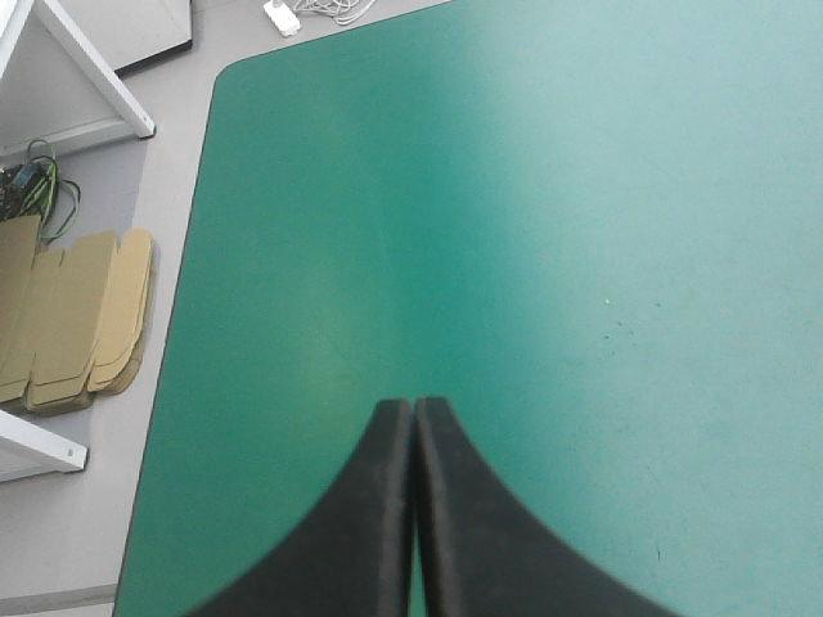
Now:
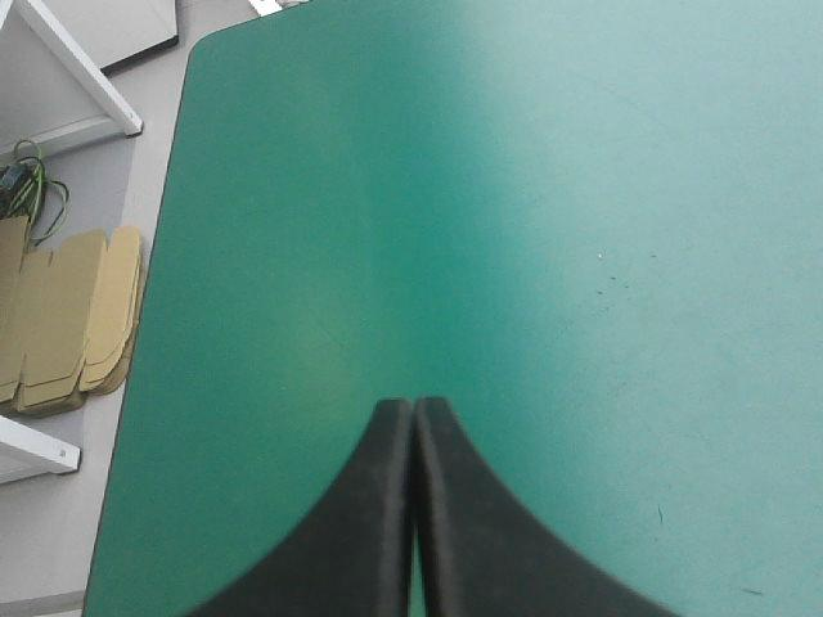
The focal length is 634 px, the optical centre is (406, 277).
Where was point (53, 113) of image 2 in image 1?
[67, 114]
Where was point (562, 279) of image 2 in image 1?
[570, 321]
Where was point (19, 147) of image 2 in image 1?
[33, 146]
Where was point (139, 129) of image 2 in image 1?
[152, 131]
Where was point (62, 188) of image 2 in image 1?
[74, 188]
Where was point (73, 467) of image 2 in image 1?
[80, 466]
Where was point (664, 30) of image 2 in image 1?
[673, 80]
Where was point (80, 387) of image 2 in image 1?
[88, 387]
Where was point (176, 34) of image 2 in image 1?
[191, 37]
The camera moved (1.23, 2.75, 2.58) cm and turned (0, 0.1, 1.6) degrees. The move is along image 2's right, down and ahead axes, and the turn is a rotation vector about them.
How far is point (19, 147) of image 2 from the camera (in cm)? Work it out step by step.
Same point in image 1: (33, 146)
Lens distortion: small
Without the rotation = (33, 146) rotated by (0, -0.1, -1.6) degrees = (28, 156)
Shift in x = 28 − 19 = 9 px, too small to triangulate
Depth ≈ 207.5 cm
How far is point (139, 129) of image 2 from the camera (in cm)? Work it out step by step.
Same point in image 1: (152, 131)
Lens distortion: small
Without the rotation = (152, 131) rotated by (0, -0.1, -1.6) degrees = (147, 138)
Shift in y = 138 − 129 = 9 px, too small to triangulate
Depth ≈ 206.4 cm
